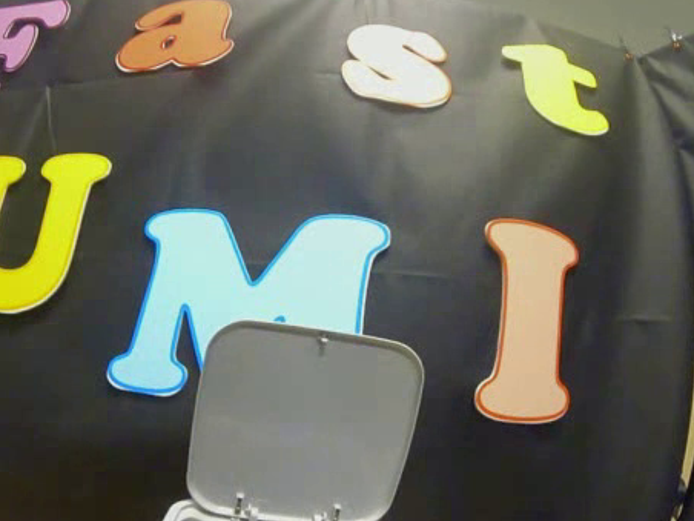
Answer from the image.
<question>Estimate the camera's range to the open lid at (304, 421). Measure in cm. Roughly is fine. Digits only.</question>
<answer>39</answer>
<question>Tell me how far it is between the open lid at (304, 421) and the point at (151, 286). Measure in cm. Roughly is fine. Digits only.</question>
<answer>36</answer>
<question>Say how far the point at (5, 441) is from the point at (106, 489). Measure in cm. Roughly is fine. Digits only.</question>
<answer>18</answer>
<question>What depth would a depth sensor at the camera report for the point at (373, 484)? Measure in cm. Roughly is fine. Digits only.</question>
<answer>39</answer>
